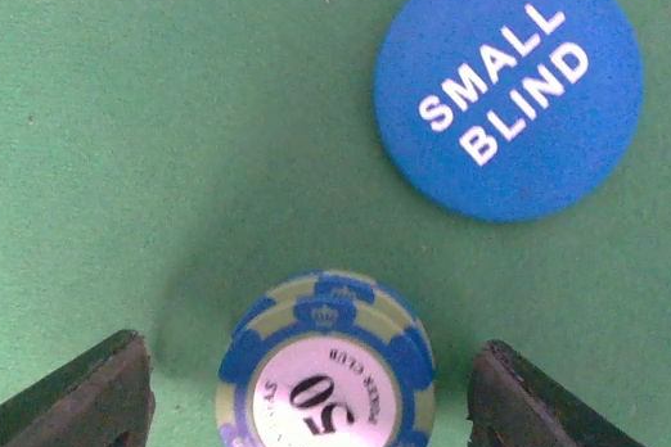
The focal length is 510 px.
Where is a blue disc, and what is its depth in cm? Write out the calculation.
Location: (509, 76)
Endpoints: (375, 86), (642, 86)
Apparent span = 642 - 375 = 267 px
Actual span ~ 4.7 cm
Depth = focal length * actual span / apparent span = 510 * 4.7 / 267 = 9.0 cm
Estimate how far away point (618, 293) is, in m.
0.09
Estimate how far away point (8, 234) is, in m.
0.10
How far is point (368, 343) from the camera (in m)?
0.09
